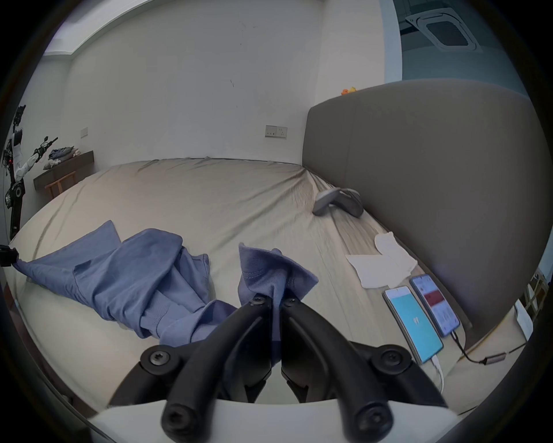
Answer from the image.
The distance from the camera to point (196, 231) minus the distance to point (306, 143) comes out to -81.9 cm.
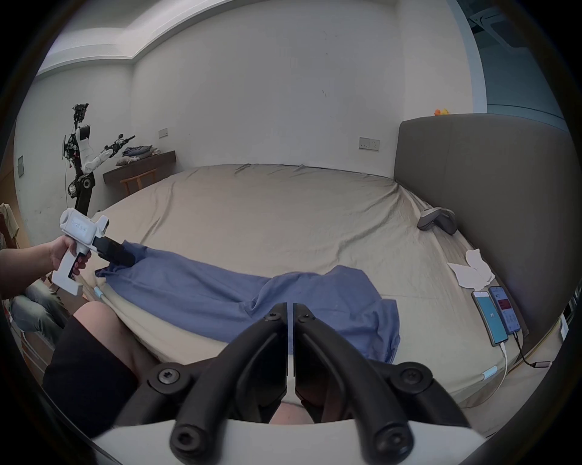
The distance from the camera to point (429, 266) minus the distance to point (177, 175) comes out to -93.7 cm.
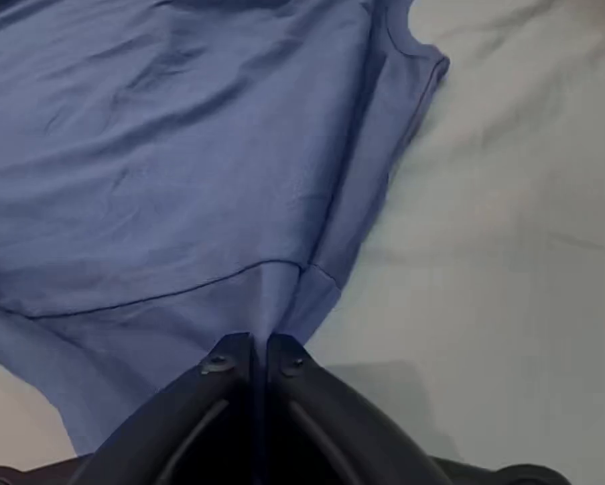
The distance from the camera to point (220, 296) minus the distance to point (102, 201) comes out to -2.2 cm.
